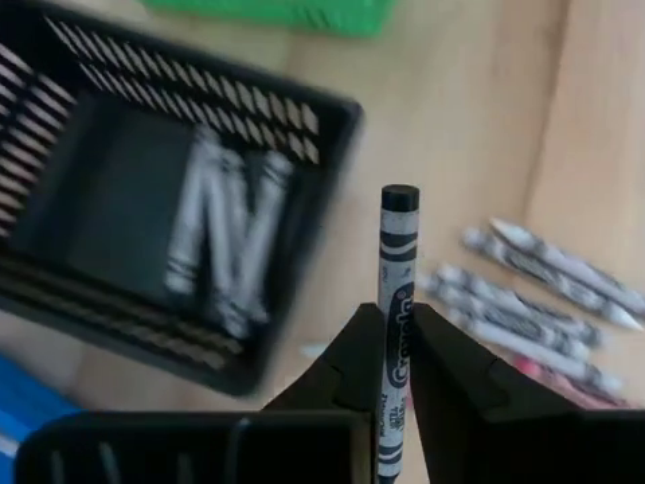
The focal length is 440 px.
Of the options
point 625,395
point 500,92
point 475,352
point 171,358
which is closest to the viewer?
point 475,352

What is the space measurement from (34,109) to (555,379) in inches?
10.30

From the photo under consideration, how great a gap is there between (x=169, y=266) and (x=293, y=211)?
5.7 centimetres

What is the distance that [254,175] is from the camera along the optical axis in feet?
0.67

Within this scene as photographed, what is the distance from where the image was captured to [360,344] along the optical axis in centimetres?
8.0

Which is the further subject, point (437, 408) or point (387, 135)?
point (387, 135)

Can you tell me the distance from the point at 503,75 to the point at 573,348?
0.451 ft

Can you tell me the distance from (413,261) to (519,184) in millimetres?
138

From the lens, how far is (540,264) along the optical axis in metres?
0.19

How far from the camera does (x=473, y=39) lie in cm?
22.0

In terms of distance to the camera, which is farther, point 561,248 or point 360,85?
point 360,85

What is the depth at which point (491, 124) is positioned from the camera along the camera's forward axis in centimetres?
21.1

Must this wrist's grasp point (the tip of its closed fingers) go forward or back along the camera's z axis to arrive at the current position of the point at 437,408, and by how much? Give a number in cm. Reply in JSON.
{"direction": "back", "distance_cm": 2.9}

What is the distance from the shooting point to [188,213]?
0.19 metres

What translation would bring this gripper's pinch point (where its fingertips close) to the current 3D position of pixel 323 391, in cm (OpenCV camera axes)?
(-2.0, 0.2, -4.5)

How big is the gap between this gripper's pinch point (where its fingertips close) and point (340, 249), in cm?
9.8

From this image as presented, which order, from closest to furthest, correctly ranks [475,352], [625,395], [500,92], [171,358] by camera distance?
[475,352]
[171,358]
[625,395]
[500,92]

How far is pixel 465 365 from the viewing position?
0.233 ft

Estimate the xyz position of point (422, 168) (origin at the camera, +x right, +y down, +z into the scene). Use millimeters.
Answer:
(49, -36, 209)

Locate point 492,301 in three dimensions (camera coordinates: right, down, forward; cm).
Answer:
(7.6, 2.7, 18.9)

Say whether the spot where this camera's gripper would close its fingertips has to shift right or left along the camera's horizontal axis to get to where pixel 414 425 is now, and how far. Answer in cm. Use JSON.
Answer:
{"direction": "right", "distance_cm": 2.0}

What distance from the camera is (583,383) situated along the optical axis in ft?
0.59

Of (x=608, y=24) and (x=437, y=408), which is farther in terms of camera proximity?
(x=608, y=24)

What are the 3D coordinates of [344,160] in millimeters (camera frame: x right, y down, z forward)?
(8, -29, 159)

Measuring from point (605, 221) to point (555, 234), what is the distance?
0.03m

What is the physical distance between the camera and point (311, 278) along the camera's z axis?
20.2cm

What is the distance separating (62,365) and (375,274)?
14.5cm
